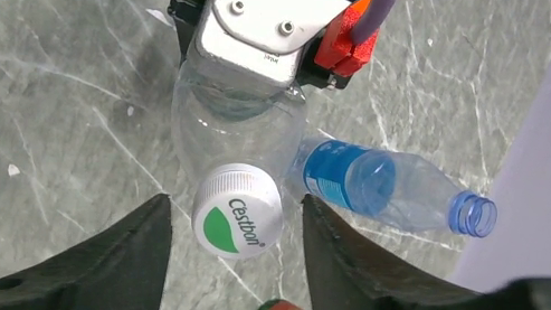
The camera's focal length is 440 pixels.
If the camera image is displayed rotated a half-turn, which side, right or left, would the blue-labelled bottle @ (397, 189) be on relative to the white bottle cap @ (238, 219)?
left
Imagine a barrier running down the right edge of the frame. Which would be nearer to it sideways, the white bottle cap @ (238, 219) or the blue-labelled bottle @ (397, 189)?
the blue-labelled bottle
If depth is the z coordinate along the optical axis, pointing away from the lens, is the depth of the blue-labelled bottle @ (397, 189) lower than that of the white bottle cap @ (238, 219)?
no
